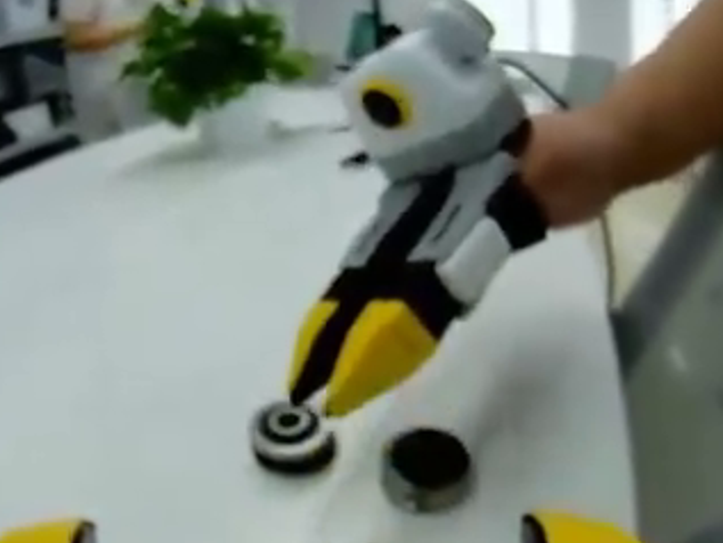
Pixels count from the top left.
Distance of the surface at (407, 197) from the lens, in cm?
25.0

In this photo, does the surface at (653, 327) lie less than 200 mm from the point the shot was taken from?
No.

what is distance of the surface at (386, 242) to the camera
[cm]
23.5

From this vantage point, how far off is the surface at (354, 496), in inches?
8.4

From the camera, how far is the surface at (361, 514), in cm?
20.3

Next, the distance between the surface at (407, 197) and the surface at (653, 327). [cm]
22.8

